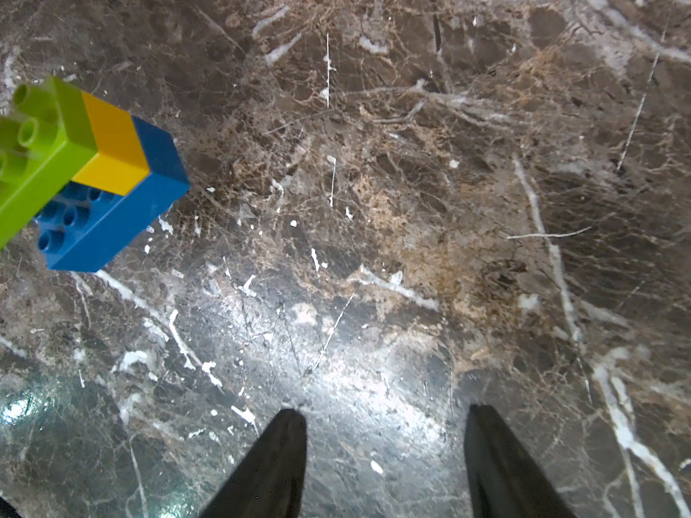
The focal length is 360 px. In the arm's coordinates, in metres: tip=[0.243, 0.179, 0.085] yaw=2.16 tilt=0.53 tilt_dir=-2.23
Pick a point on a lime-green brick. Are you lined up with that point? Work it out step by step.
Lime-green brick: at (39, 148)
Going straight down, the gripper lands at: (418, 343)
Gap right in the picture ≈ -0.116 m
Gap up in the picture ≈ 0.074 m
Picture right, in the arm's axes = (cos(yaw), sin(yaw)) = (cos(2.16), sin(2.16)) = (-0.556, 0.831)
Picture up, in the arm's axes = (-sin(yaw), cos(yaw)) = (-0.831, -0.556)
Move = gap right × picture right + gap up × picture up = -0.116 × (-0.556, 0.831) + 0.074 × (-0.831, -0.556) = (0.003, -0.138) m
Target = tip + move = (0.243, 0.179) + (0.003, -0.138) = (0.246, 0.041) m
Distance to move = √(0.003² + (-0.138)²) = 0.138 m
Lined up (within 0.02 m)? 0.138 ≥ 0.02, so no
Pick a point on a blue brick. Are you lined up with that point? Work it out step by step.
Blue brick: at (92, 221)
Going straight down, the gripper lands at: (418, 343)
Gap right in the picture ≈ -0.128 m
Gap up in the picture ≈ 0.053 m
Picture right, in the arm's axes = (cos(yaw), sin(yaw)) = (cos(2.16), sin(2.16)) = (-0.556, 0.831)
Picture up, in the arm's axes = (-sin(yaw), cos(yaw)) = (-0.831, -0.556)
Move = gap right × picture right + gap up × picture up = -0.128 × (-0.556, 0.831) + 0.053 × (-0.831, -0.556) = (0.027, -0.136) m
Target = tip + move = (0.243, 0.179) + (0.027, -0.136) = (0.270, 0.043) m
Distance to move = √(0.027² + (-0.136)²) = 0.139 m
Lined up (within 0.02 m)? 0.139 ≥ 0.02, so no
